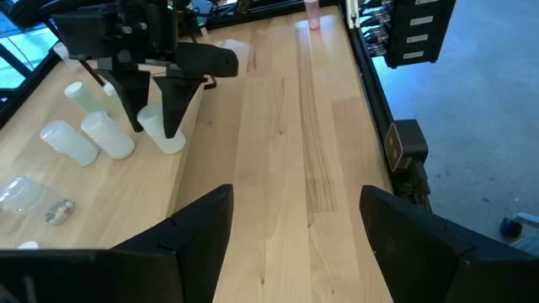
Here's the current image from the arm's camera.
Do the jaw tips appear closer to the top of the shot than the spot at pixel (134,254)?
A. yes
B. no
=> A
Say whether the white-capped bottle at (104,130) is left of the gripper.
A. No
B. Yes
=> B
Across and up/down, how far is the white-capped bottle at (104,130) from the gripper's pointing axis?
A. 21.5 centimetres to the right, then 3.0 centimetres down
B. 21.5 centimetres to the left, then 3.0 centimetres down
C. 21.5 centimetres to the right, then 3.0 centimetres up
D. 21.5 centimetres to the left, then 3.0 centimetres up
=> B
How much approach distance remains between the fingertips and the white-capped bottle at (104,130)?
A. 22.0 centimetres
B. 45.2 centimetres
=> A
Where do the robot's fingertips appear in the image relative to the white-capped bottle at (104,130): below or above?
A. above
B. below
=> B
